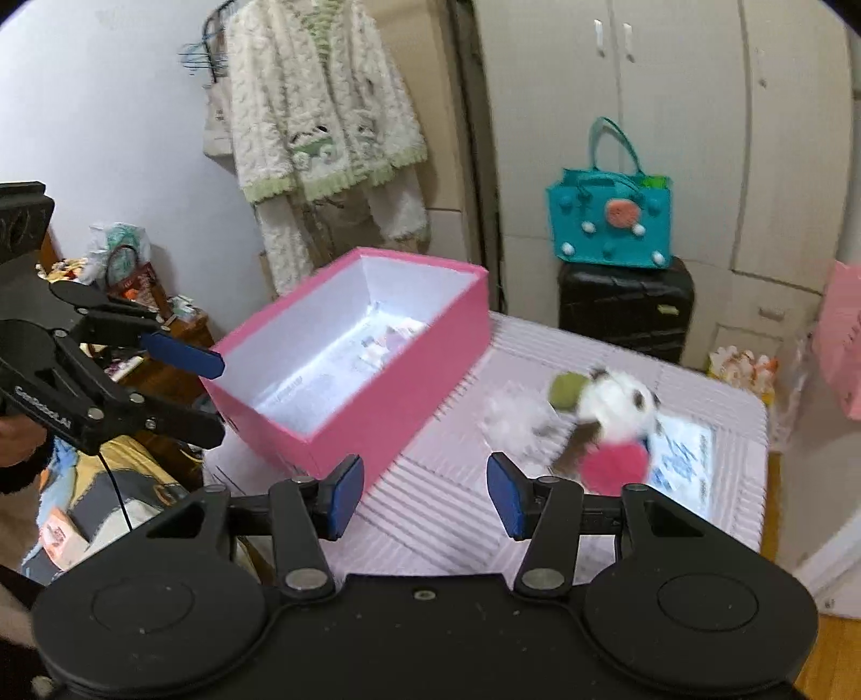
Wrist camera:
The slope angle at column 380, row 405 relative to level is 89°.
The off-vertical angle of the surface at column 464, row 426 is 90°.
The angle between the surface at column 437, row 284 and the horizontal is 86°.
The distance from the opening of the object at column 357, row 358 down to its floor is 10.2 centimetres.
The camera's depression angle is 36°.
